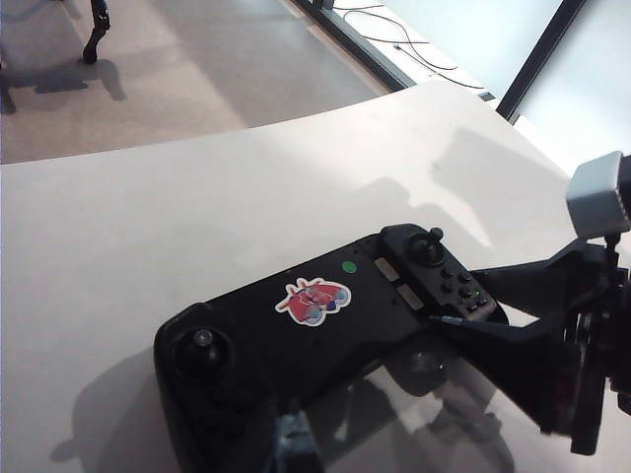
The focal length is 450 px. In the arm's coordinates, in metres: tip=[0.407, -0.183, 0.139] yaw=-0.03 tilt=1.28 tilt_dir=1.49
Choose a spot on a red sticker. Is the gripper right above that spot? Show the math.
Red sticker: at (314, 300)
Going straight down, the gripper lands: below the picture
Error right in the picture ≈ 0.027 m
Error up in the picture ≈ 0.137 m
Picture right, in the arm's axes = (cos(yaw), sin(yaw)) = (cos(-0.03), sin(-0.03)) = (1.000, -0.030)
Picture up, in the arm's axes = (-sin(yaw), cos(yaw)) = (0.030, 1.000)
Move = error right × picture right + error up × picture up = 0.027 × (1.000, -0.030) + 0.137 × (0.030, 1.000) = (0.031, 0.136) m
New position = tip + move = (0.407, -0.183) + (0.031, 0.136) = (0.438, -0.047) m
Length of the move = √(0.031² + 0.136²) = 0.139 m
Lined up (within 0.02 m)? 0.139 ≥ 0.02, so no
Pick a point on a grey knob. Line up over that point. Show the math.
Grey knob: at (202, 340)
Going straight down, the gripper lands: below the picture
Error right in the picture ≈ -0.036 m
Error up in the picture ≈ 0.090 m
Picture right, in the arm's axes = (cos(yaw), sin(yaw)) = (cos(-0.03), sin(-0.03)) = (1.000, -0.030)
Picture up, in the arm's axes = (-sin(yaw), cos(yaw)) = (0.030, 1.000)
Move = error right × picture right + error up × picture up = -0.036 × (1.000, -0.030) + 0.090 × (0.030, 1.000) = (-0.033, 0.091) m
New position = tip + move = (0.407, -0.183) + (-0.033, 0.091) = (0.374, -0.092) m
Length of the move = √((-0.033)² + 0.091²) = 0.097 m
Already lined up (within 0.02 m)? 0.097 ≥ 0.02, so no
